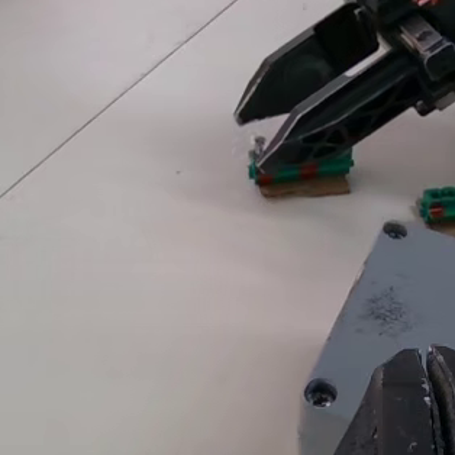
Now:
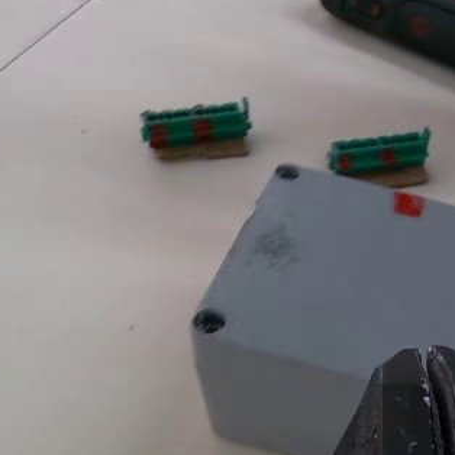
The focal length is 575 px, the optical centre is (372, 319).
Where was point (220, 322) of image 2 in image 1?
[331, 393]
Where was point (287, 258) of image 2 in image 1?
[399, 324]
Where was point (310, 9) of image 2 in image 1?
hidden
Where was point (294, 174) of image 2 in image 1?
[403, 232]
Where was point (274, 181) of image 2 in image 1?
[382, 240]
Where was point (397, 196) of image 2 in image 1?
out of view
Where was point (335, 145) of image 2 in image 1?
[428, 193]
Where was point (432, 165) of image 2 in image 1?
out of view
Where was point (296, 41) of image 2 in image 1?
hidden
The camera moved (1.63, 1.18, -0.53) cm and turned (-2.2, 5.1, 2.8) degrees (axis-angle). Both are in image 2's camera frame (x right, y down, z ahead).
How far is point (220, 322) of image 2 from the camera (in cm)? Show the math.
Match in image 1: (331, 393)
Lens distortion: small
Corrected for the turn = (331, 393) rotated by (2.2, -5.1, -2.8) degrees = (283, 374)
Disparity in x = 283 - 220 = 63 px
Pixels from centre = 283 - 372 = -89 px
Depth = (focal length × move right - pixels from centre × move ahead) / disparity = (575 × 1.63 - (-89) × (-0.53)) / 63 = (937.25 - 47.17) / 63 = 890.08 / 63 = 14.1 cm
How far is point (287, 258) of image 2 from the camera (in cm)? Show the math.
Match in image 1: (399, 324)
Lens distortion: small
Corrected for the turn = (399, 324) rotated by (2.2, -5.1, -2.8) degrees = (347, 302)
Disparity in x = 347 - 287 = 60 px
Pixels from centre = 347 - 372 = -25 px
Depth = (focal length × move right - pixels from centre × move ahead) / disparity = (575 × 1.63 - (-25) × (-0.53)) / 60 = (937.25 - 13.25) / 60 = 924 / 60 = 15.4 cm
